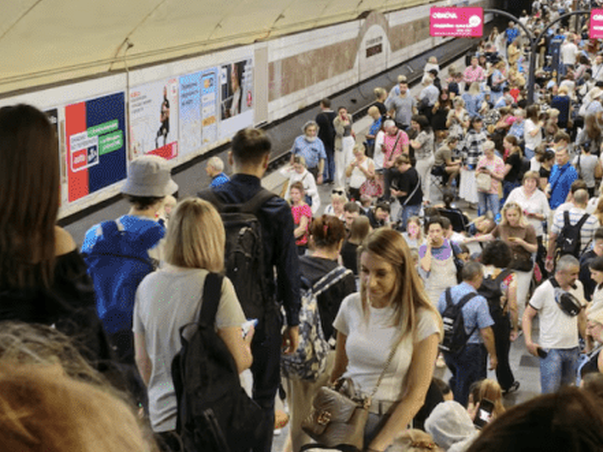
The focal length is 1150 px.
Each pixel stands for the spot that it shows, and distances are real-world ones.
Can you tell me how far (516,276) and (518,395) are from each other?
1111mm

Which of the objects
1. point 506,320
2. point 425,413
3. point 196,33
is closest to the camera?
point 425,413

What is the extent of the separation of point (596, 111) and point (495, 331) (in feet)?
23.8

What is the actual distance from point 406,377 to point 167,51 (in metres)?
15.4

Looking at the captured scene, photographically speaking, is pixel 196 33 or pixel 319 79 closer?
pixel 196 33

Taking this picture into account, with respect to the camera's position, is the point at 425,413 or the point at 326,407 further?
the point at 425,413

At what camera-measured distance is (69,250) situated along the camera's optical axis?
329cm

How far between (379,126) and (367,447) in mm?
12961

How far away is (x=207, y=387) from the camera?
173 inches

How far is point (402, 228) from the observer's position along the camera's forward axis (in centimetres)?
1310

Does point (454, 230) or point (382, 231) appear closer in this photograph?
point (382, 231)

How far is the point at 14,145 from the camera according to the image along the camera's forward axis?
3099 millimetres

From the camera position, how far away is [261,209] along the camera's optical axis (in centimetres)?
576

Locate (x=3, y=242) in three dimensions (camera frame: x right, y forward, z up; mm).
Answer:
(-818, 3149, -45)

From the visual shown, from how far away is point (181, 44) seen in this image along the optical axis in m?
20.3

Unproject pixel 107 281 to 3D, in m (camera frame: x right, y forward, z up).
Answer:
(-0.89, 5.24, -0.26)

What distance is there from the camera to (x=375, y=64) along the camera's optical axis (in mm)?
37592

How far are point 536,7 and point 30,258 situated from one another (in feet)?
155

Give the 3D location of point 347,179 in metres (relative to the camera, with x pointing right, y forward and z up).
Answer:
(0.59, 14.57, 0.59)

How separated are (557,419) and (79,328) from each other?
178 cm

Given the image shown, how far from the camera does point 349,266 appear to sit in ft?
31.1

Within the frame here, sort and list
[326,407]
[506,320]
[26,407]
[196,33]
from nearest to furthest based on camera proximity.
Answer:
[26,407], [326,407], [506,320], [196,33]

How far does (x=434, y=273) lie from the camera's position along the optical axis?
900cm
